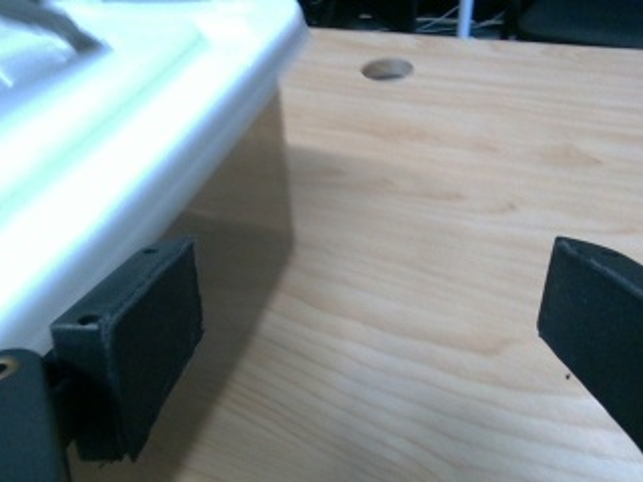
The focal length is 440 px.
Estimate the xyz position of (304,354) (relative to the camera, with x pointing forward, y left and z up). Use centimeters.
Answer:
(21.4, 0.8, -5.6)

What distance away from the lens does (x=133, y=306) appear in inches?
2.75

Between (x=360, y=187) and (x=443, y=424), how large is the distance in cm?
16.5

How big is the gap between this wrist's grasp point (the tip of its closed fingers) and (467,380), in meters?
0.12

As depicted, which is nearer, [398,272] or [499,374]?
[499,374]

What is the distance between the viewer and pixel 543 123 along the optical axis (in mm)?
328

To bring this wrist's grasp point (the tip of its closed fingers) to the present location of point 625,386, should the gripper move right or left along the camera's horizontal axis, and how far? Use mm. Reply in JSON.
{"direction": "right", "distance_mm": 43}

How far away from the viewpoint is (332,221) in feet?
0.92

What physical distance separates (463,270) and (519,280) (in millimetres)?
29

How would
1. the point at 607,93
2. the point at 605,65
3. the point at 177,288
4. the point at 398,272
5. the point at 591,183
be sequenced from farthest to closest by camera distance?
the point at 605,65, the point at 607,93, the point at 591,183, the point at 398,272, the point at 177,288

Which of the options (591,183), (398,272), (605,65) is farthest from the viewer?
(605,65)

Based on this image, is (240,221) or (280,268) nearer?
(280,268)

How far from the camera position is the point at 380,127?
0.35 metres

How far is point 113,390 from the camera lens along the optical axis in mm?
65

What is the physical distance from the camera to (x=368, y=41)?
474 millimetres

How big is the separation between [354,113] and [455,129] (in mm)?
86

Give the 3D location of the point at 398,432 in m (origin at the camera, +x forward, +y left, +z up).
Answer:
(0.183, -0.033, -0.081)

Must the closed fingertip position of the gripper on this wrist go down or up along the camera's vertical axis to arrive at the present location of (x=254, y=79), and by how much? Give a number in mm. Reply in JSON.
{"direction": "up", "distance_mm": 76}

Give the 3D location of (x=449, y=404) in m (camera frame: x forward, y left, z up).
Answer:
(0.189, -0.056, -0.071)

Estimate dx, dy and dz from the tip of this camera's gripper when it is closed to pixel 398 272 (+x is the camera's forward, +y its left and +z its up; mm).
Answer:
(132, -33, -11)

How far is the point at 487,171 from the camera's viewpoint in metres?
0.30

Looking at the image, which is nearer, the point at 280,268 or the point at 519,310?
the point at 519,310

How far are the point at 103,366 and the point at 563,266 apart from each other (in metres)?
0.09

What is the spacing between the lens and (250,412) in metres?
0.20

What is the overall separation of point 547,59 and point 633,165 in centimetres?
16.6

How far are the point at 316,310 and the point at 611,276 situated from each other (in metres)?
0.17

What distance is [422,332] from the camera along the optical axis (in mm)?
215
